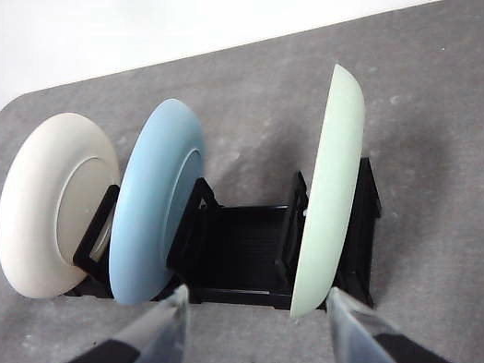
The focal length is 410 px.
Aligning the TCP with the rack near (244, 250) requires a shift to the left.
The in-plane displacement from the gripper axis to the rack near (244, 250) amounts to 16 mm left and 122 mm down.
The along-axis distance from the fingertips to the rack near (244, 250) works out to 295 mm.
